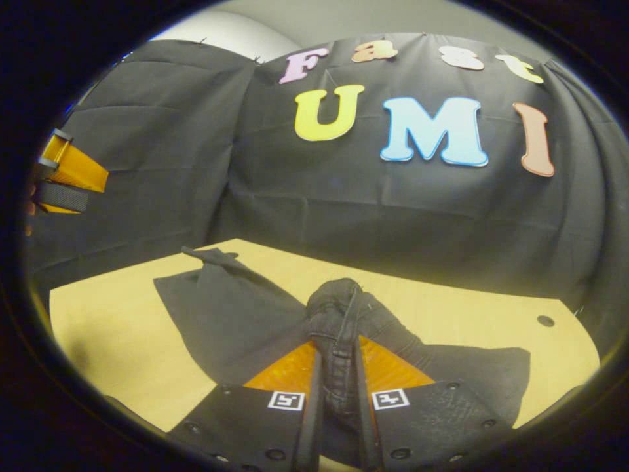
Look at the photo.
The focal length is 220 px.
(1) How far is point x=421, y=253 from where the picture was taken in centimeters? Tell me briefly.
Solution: 68.2 cm.
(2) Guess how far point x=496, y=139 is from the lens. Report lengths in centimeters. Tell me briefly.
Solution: Close to 49.0 cm.
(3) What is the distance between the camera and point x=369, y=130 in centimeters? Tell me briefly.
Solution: Roughly 74.4 cm from the viewpoint.
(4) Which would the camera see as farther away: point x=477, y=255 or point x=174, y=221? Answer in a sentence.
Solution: Point x=174, y=221 is the farther one.
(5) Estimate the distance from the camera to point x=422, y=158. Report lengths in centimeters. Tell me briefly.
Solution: 64.1 cm.
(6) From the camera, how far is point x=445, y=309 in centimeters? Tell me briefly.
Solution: Estimated at 37.9 cm.
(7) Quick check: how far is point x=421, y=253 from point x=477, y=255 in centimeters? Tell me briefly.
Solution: Somewhere around 20.7 cm.
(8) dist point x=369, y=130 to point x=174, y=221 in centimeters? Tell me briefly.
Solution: Roughly 114.0 cm.
